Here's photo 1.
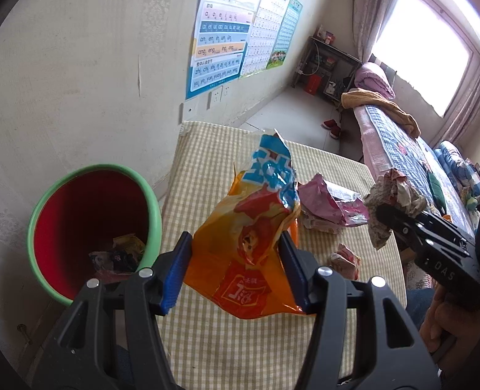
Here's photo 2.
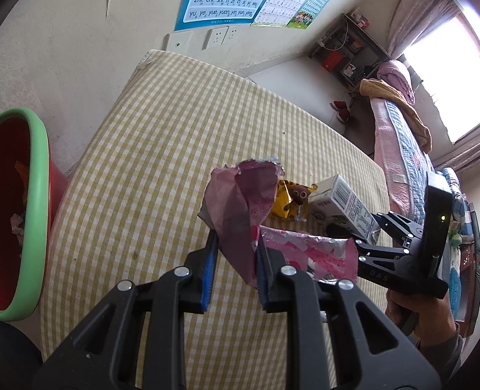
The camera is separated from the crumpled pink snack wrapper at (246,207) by 4.2 in.
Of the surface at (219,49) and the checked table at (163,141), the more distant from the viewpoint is the surface at (219,49).
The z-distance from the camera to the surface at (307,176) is 9.9 in.
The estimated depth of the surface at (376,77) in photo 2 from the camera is 51.3 in.
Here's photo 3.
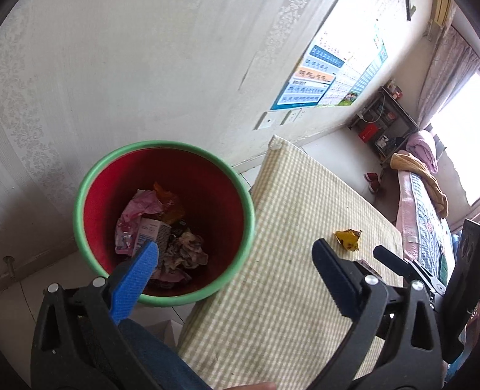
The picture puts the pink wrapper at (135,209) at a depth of 12.5 in.
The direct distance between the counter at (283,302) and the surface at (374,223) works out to 14.9 in.
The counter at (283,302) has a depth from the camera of 9.8 in.
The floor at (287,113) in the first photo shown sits 60.6 in from the camera.
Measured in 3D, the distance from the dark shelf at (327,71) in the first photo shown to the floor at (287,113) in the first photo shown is 45.9 in.
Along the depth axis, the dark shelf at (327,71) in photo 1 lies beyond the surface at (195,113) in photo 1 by 46.2 in.
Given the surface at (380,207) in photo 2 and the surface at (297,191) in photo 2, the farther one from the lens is the surface at (380,207) in photo 2.
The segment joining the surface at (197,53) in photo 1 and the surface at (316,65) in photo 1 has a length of 82.1 in.
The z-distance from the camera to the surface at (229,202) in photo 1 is 4.3 in.
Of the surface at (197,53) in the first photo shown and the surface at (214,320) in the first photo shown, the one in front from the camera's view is the surface at (214,320) in the first photo shown.
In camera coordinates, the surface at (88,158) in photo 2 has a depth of 5.5 in.
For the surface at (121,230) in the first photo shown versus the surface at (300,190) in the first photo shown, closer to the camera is the surface at (300,190) in the first photo shown.
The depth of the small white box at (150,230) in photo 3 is 12.6 in.
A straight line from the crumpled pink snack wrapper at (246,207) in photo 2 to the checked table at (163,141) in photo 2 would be 5.0 in long.
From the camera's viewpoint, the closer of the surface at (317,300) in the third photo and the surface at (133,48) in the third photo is the surface at (133,48) in the third photo.
